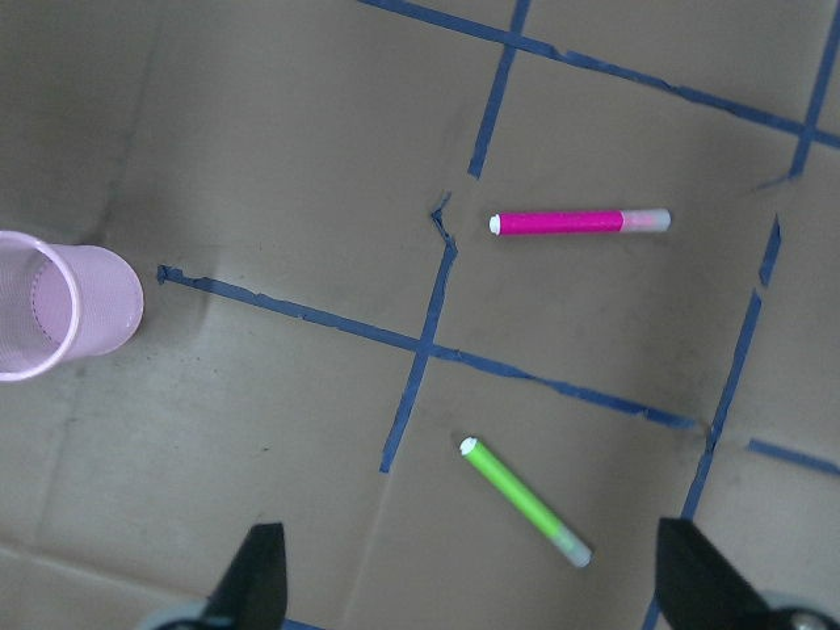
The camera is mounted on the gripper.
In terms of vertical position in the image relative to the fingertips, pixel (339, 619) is further down.
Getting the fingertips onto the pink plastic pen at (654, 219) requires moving 16.1 centimetres right, 10.2 centimetres up and 30.7 centimetres forward.
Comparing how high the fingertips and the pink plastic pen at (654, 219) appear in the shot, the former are lower.
